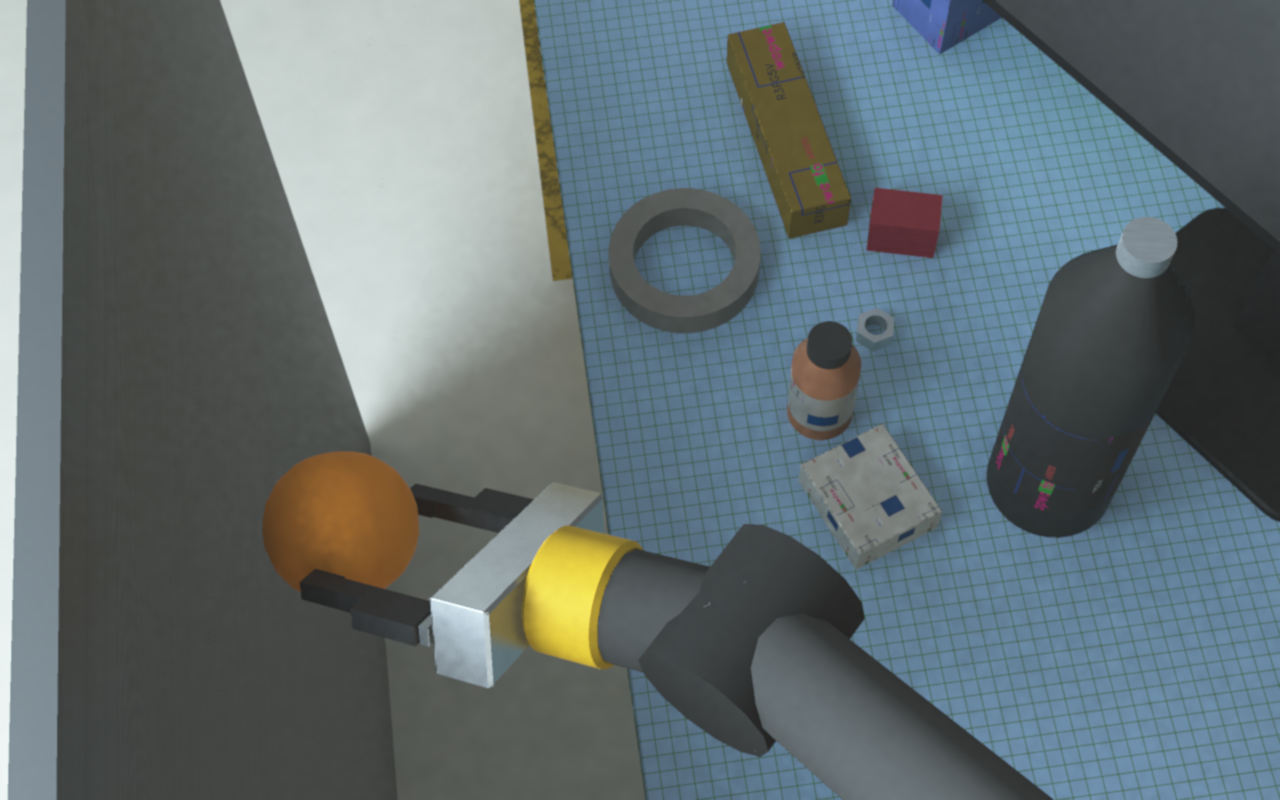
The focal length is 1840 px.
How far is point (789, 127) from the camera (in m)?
1.384
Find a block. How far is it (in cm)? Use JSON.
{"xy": [904, 222], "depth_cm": 134.4}
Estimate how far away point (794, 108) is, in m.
1.393
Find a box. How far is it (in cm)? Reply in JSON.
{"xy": [787, 131], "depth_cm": 138.3}
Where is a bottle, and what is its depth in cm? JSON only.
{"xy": [824, 382], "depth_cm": 123.7}
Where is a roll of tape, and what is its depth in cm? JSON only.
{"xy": [675, 214], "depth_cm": 137.6}
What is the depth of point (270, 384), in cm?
146.5
